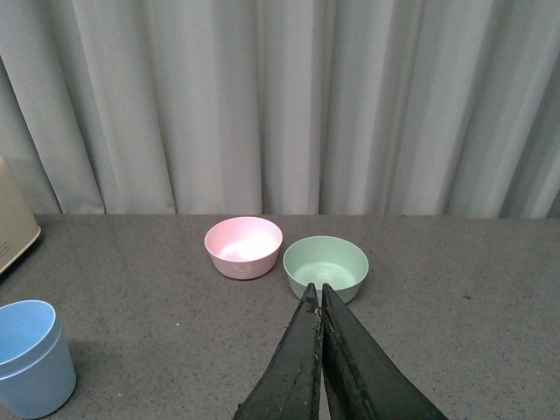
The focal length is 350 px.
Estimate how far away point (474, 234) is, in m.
0.639
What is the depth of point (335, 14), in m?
0.549
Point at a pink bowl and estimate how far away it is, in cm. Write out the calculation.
Position in the image: (241, 245)
Edges: (206, 247), (279, 247)
Span in the image = 279 − 206 = 73 px
Actual span ≈ 11.4 cm
Distance from the camera = focal length × actual span / span in the image = 350 × 11.4 / 73 = 54.7 cm
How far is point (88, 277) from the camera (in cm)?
53.2
